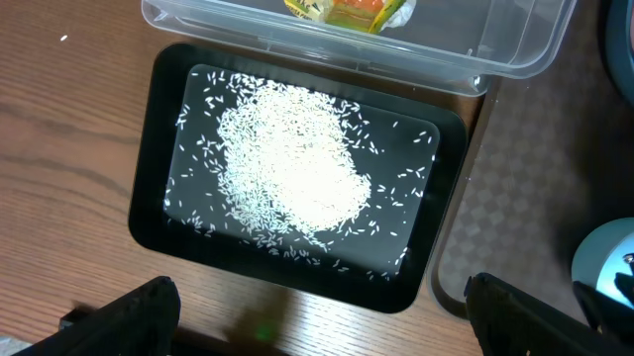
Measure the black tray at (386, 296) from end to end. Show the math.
Actual size ≈ 28.2 cm
Opposite edges: (143, 138), (441, 218)
Apparent size = √((441 - 143)² + (218 - 138)²) = 309 px
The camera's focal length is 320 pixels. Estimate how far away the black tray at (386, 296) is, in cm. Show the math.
Depth = focal length × actual size / apparent size = 320 × 28.2 / 309 = 29.2 cm
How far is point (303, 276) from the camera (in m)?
0.318
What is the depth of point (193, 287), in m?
0.341
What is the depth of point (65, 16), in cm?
31.0
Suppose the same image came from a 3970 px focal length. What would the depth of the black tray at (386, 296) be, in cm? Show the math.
Depth = focal length × actual size / apparent size = 3970 × 28.2 / 309 = 362.3 cm
